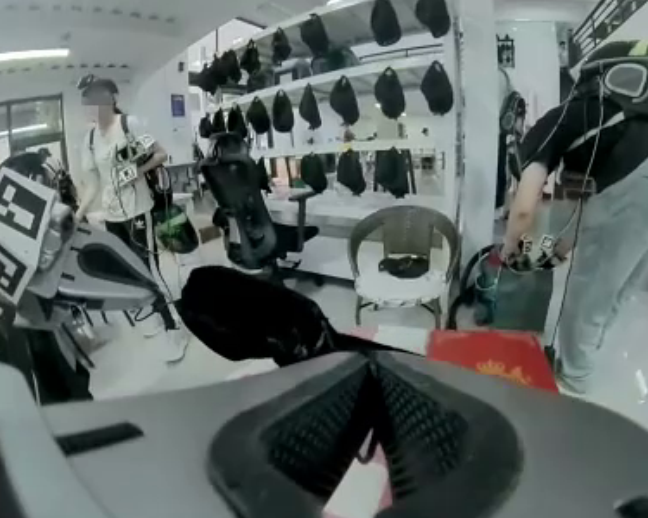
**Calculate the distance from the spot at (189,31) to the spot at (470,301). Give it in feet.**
about 14.1 feet

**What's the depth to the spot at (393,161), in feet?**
about 4.1 feet

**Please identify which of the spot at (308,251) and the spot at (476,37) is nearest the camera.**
the spot at (476,37)

